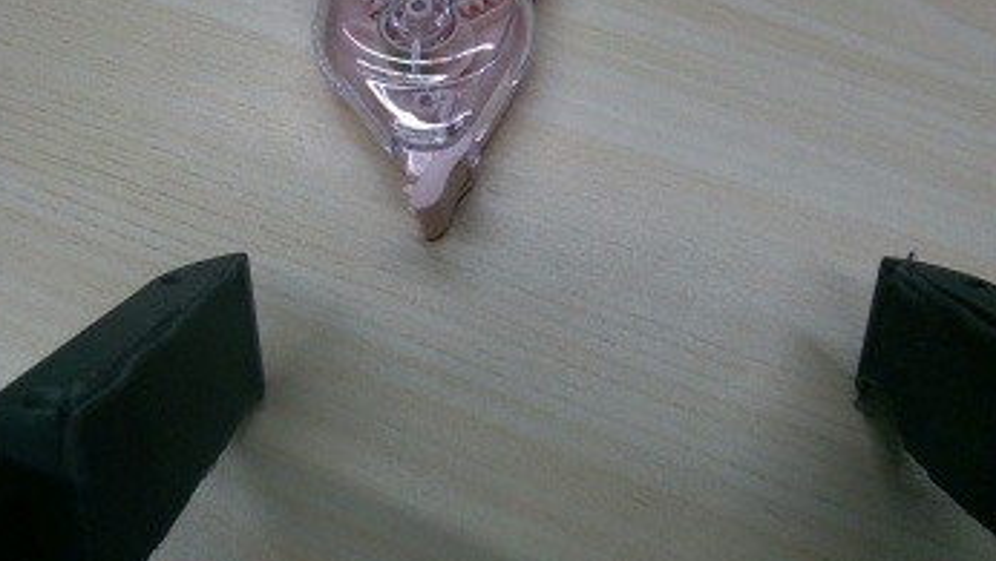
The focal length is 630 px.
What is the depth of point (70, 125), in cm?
12.2
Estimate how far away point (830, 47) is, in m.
0.130
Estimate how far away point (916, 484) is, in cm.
9.4
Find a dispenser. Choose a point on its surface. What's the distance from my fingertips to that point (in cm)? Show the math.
Where the fingertips would meet: at (552, 272), depth ≈ 11.2 cm
Dispenser: at (424, 35), depth ≈ 11.8 cm
Forward = object depth - fingertip depth = 11.8 - 11.2 = 0.6 cm
Right of the fingertips ≈ -2.4 cm
Down from the fingertips ≈ -4.4 cm
Distance = sqrt(forward^2 + right^2 + down^2) = sqrt(0.6^2 + (-2.4)^2 + (-4.4)^2) = 5.0 cm
